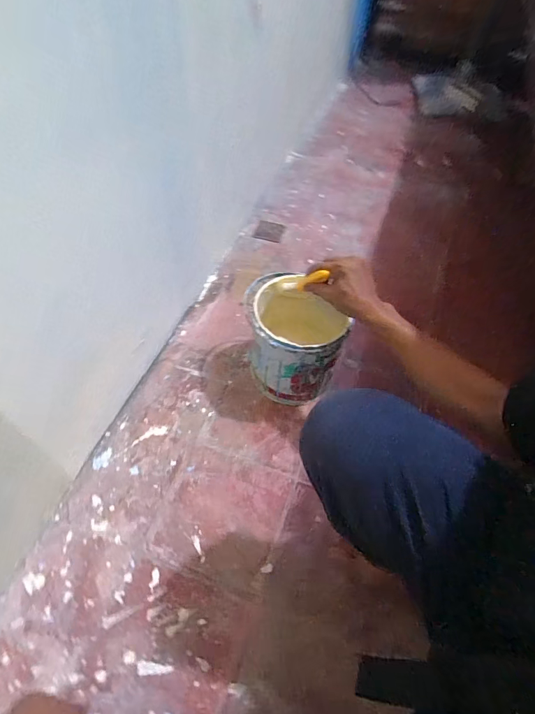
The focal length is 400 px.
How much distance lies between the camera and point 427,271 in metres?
1.010

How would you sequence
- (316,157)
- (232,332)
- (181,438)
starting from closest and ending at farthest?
1. (181,438)
2. (232,332)
3. (316,157)

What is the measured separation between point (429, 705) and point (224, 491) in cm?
41.0

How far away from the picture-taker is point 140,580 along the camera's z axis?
0.604 meters

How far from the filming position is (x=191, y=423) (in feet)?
2.490

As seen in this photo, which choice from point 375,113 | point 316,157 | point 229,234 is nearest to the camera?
point 229,234

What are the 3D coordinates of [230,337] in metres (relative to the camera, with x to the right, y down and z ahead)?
(-0.084, -0.045, 0.893)

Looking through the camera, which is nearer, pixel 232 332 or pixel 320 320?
pixel 320 320

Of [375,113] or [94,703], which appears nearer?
[94,703]

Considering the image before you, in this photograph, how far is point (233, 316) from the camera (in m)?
0.924

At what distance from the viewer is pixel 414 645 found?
1.816 ft

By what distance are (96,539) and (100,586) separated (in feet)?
0.225

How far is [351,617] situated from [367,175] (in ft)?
4.018

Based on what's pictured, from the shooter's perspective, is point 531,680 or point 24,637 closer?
point 531,680

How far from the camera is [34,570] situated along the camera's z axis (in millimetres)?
603

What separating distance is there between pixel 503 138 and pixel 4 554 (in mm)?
1652

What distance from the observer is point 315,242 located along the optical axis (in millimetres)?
1091

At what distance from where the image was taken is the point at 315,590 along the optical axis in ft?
1.984

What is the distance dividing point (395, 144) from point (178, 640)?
1531 mm

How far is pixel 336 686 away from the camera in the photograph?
1.750 feet

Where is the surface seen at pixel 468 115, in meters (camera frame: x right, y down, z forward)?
(0.719, -0.861, 1.420)

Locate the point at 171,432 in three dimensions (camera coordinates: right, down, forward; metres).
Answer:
(-0.181, 0.141, 0.750)

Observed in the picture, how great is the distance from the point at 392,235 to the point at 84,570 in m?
1.014
